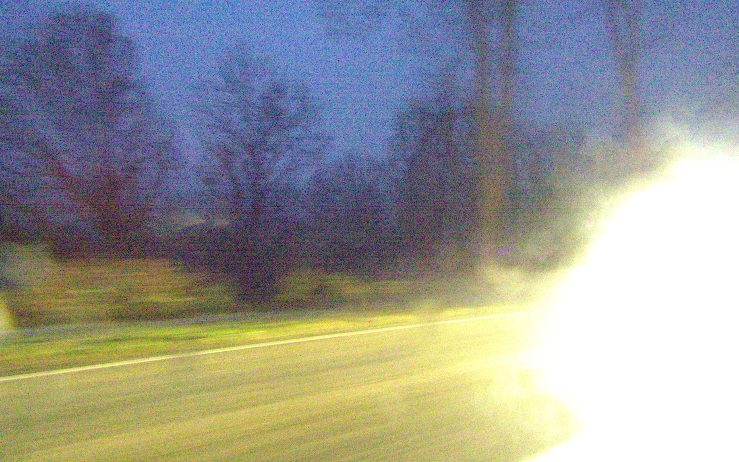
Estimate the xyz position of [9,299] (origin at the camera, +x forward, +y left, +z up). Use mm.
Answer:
(8213, 7364, -1346)

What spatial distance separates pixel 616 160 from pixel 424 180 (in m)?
27.4

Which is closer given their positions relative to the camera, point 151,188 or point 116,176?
point 116,176

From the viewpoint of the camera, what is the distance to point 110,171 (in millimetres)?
32443

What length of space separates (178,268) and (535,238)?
161 ft

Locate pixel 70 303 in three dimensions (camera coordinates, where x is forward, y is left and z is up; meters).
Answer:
(8.29, 6.19, -1.44)

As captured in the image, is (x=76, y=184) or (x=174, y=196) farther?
(x=174, y=196)

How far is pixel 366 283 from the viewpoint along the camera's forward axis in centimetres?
1152

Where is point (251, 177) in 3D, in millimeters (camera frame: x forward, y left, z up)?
(38402, 11346, 4944)

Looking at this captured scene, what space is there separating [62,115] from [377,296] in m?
33.1

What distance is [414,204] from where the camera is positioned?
45.6 m

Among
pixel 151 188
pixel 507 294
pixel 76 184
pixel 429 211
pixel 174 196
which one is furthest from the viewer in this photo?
pixel 429 211

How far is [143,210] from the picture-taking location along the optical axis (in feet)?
115

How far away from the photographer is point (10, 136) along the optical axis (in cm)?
2800

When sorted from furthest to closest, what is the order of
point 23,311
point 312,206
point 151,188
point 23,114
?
point 312,206, point 151,188, point 23,114, point 23,311

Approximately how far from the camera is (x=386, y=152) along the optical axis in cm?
5027

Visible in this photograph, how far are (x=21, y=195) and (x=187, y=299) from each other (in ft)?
118

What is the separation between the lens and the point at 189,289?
9.72 meters

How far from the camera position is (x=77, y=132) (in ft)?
102

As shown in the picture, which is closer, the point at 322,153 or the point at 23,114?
the point at 23,114

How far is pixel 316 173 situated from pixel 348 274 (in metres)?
42.4

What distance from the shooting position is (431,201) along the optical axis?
4318 cm

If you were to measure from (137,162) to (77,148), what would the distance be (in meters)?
4.64
